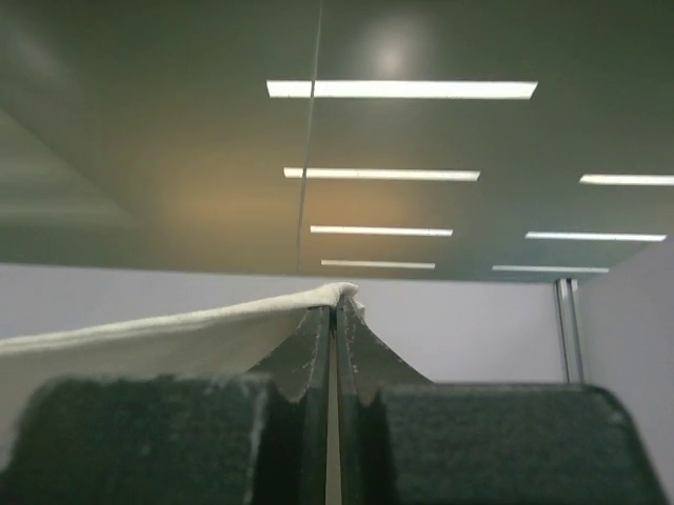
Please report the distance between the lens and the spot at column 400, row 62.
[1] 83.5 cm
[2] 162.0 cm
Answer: 1
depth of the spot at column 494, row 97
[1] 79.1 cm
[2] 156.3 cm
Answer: 1
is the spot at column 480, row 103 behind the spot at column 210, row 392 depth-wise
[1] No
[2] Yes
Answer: 2
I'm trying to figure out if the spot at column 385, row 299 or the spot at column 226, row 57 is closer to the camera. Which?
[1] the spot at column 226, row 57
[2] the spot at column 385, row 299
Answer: 2
